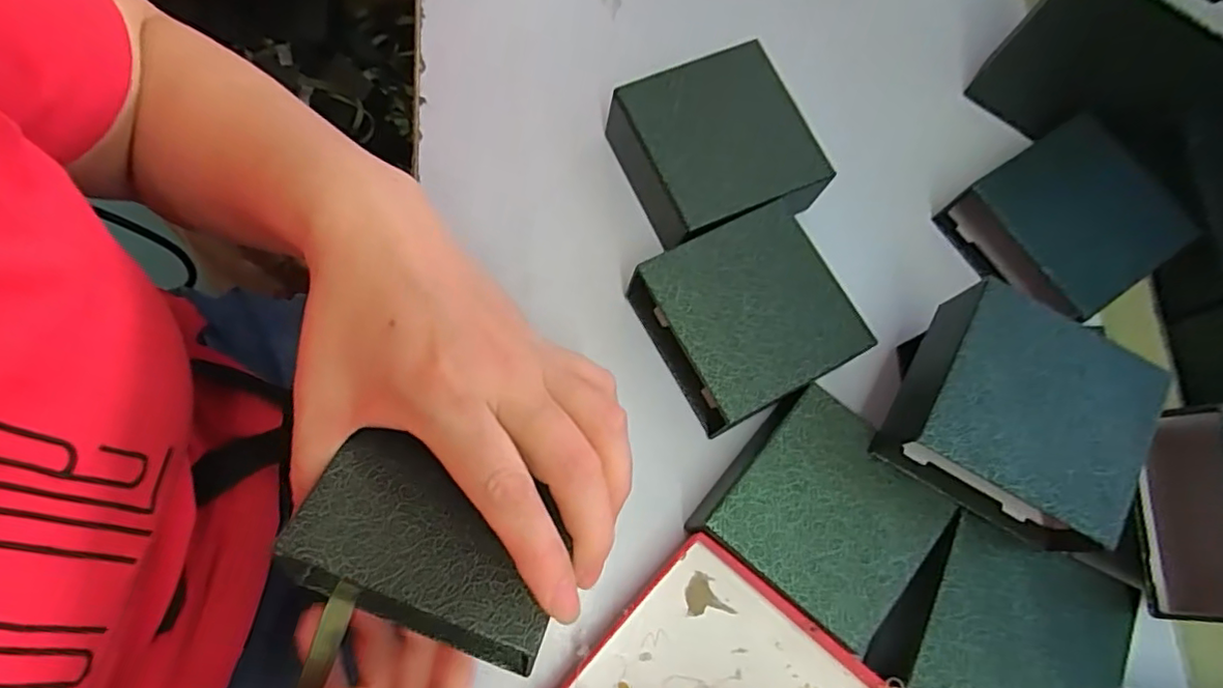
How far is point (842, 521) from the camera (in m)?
0.282
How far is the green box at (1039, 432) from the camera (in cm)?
27.9
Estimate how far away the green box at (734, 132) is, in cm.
33.6
